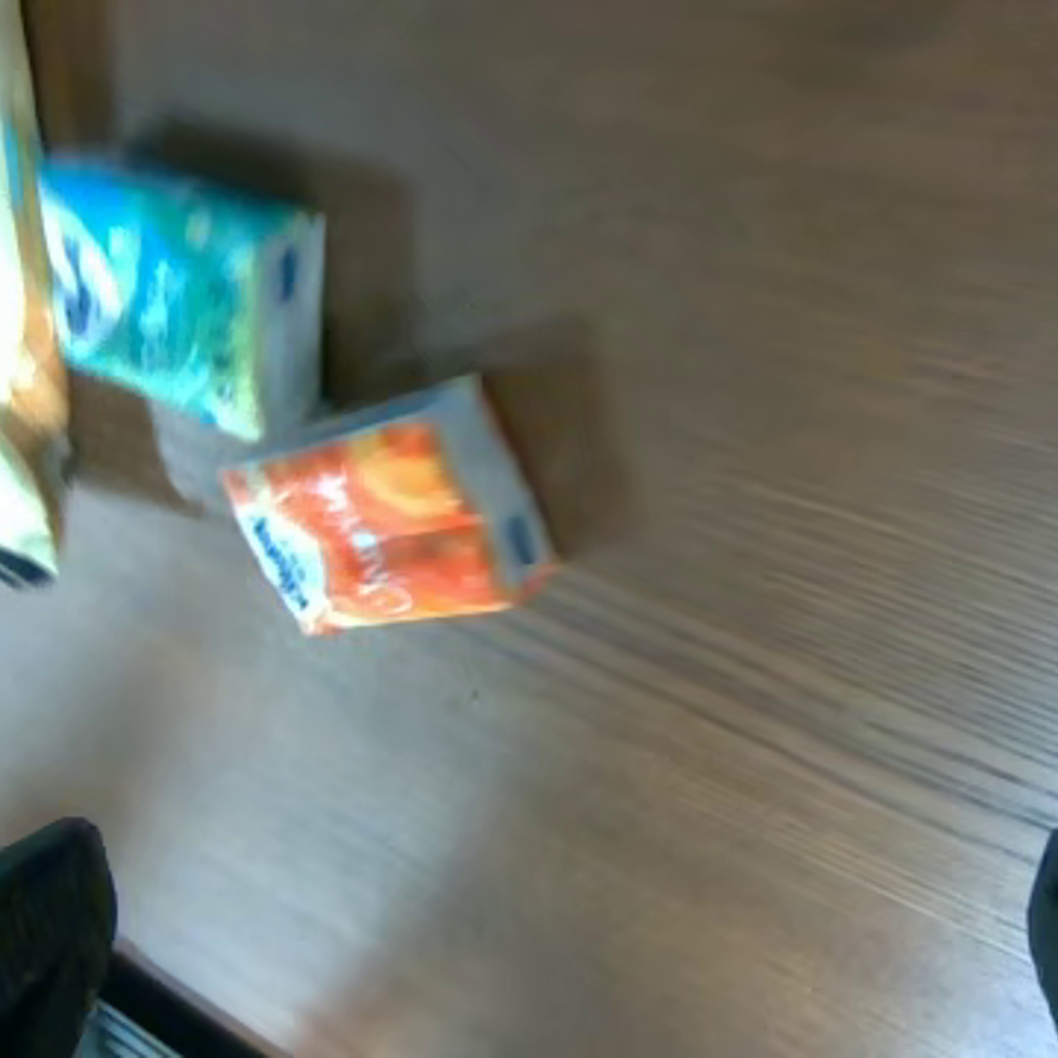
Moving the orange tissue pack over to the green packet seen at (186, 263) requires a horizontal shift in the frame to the left.
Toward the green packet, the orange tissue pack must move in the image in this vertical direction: up.
